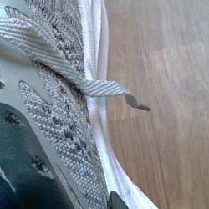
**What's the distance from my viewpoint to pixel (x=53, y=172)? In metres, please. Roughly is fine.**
0.07 m

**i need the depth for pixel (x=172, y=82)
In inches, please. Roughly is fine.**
25 in

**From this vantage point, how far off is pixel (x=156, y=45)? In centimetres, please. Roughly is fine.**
67 cm

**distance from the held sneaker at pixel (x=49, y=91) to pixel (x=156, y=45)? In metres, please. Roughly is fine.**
0.60 m

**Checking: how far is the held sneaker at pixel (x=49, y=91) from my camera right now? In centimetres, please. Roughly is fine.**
9 cm

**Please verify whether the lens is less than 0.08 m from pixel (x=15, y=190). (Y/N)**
Y

